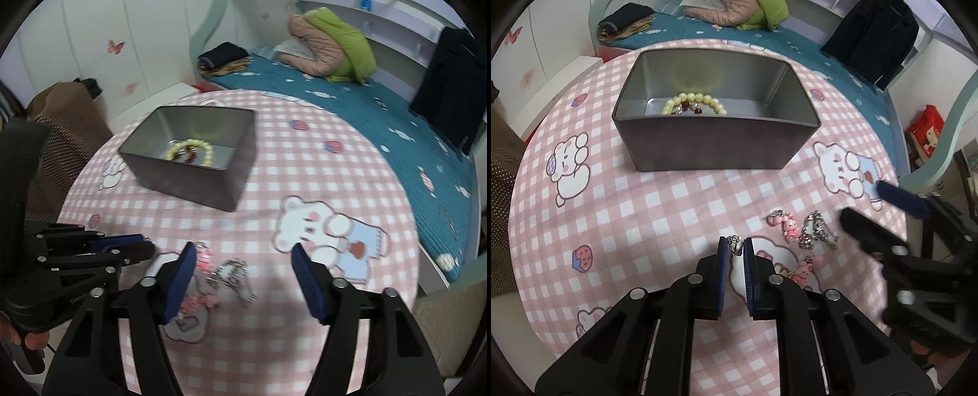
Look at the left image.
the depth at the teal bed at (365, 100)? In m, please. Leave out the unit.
0.84
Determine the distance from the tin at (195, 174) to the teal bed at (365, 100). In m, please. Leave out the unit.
1.18
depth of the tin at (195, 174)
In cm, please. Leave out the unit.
16
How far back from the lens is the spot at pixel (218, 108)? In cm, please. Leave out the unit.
20
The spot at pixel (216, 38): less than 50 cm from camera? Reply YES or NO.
NO
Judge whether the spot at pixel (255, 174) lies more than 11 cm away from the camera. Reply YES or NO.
YES
